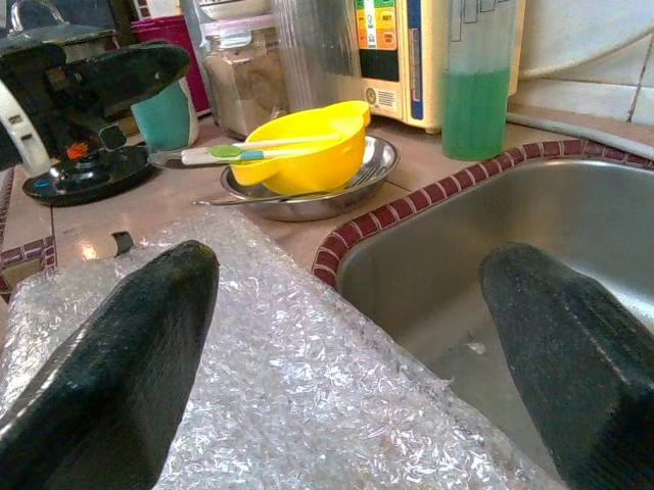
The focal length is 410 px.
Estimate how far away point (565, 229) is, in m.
0.42
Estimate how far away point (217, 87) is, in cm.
53.0
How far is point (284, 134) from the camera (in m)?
0.39
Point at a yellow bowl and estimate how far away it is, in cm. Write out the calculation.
Position in the image: (323, 168)
Opposite edges: (232, 170), (365, 140)
Size in pixels = sqrt((365 - 232)^2 + (170 - 140)^2) = 136 px
Actual size ≈ 11.1 cm
Distance = focal length * actual size / size in pixels = 410 * 11.1 / 136 = 33.5 cm
